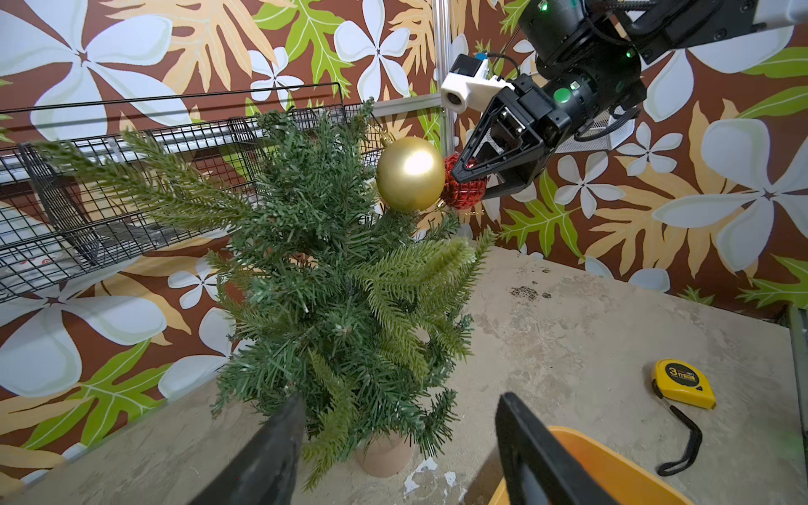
The gripper, to aim squarely at the shiny gold ornament @ (410, 172), must move in the image up.
The forward offset of the faceted red ornament @ (464, 195) from the gripper's fingertips along the gripper's axis is 8.6 in.
In the gripper frame, the vertical correction needed to align with the faceted red ornament @ (464, 195) is 0.2 in up.
